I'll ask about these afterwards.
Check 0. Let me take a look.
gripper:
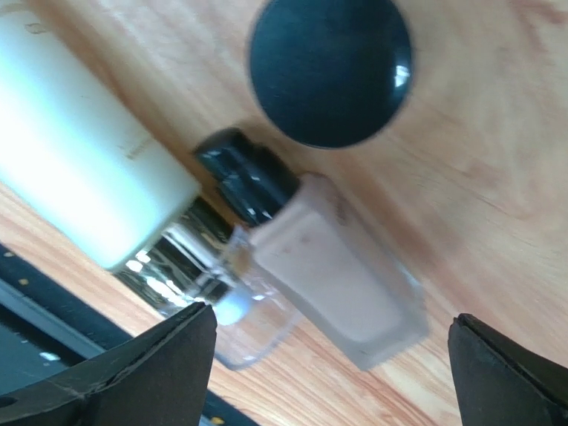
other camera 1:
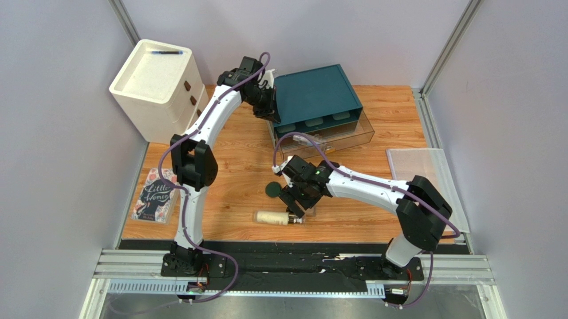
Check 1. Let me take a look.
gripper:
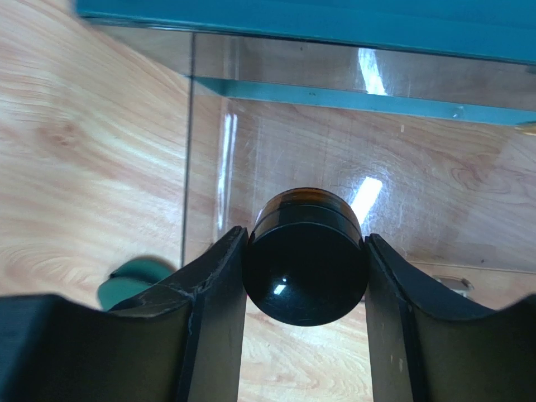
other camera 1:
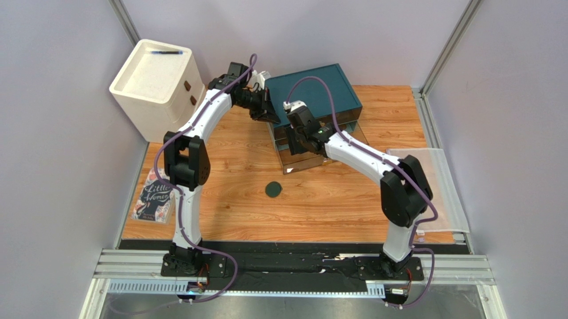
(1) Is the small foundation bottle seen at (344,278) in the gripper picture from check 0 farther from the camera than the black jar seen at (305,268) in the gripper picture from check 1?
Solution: yes
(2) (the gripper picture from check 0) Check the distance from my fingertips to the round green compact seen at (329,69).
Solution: 0.073 m
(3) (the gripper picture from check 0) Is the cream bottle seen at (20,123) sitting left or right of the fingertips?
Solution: left
